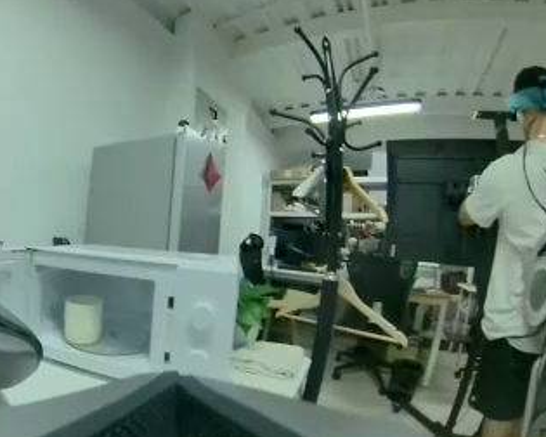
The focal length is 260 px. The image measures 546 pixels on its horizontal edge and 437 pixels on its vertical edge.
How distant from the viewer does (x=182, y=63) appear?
168.7cm

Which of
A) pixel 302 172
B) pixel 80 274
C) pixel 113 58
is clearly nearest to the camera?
pixel 80 274

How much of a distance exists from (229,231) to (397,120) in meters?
2.668

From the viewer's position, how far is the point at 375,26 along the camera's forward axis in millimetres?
1921

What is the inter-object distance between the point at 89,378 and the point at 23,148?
39.66 inches

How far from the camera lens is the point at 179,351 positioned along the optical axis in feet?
1.185

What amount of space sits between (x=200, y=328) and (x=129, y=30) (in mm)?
1837

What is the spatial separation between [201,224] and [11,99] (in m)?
1.027

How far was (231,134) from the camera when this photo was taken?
222.1cm

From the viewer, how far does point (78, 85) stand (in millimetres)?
994

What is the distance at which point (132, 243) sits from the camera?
3.220ft

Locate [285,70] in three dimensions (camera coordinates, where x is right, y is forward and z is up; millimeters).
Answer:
(208, 2758, 1596)

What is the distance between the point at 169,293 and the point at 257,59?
2.784 meters

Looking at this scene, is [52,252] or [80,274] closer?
[52,252]

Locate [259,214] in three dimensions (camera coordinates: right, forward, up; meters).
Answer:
(-0.170, 3.387, 0.056)

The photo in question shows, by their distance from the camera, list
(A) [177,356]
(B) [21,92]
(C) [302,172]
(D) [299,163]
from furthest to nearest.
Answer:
(D) [299,163] → (C) [302,172] → (B) [21,92] → (A) [177,356]

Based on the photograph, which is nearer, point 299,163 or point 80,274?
point 80,274

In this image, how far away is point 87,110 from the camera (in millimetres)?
1053

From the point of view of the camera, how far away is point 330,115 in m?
0.810

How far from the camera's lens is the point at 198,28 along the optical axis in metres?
1.747

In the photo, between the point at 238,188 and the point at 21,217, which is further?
the point at 238,188

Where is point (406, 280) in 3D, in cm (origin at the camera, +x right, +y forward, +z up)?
(98.1, 191.9, -42.1)

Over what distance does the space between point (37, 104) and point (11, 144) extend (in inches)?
9.21
